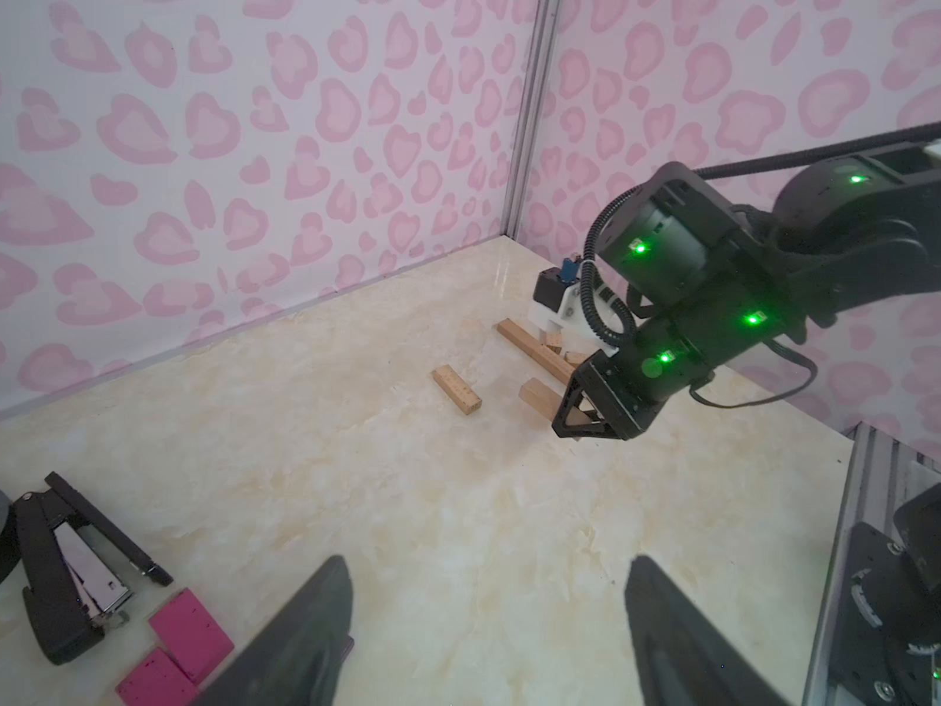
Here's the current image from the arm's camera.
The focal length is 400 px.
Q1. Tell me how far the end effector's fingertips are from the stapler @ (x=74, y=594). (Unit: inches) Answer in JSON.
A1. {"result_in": 15.2}

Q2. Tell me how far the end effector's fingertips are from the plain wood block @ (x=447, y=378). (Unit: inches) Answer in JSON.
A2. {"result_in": 17.4}

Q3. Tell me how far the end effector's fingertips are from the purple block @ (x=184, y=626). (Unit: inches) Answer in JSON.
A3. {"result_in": 13.5}

